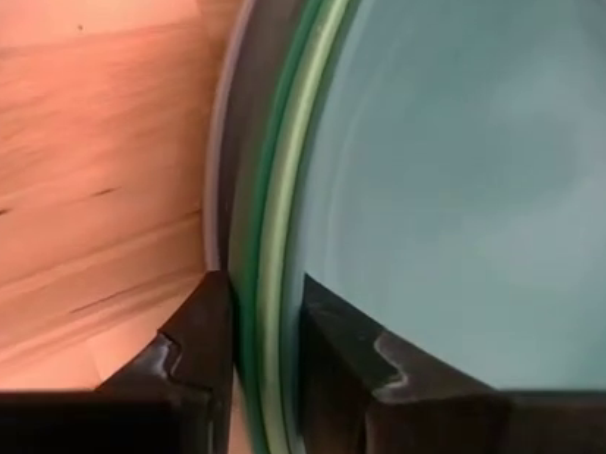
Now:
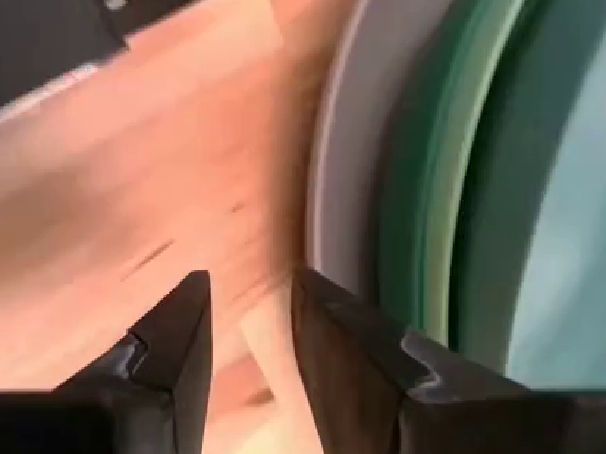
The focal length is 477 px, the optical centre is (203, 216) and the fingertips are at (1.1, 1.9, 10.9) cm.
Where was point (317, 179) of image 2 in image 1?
[209, 174]
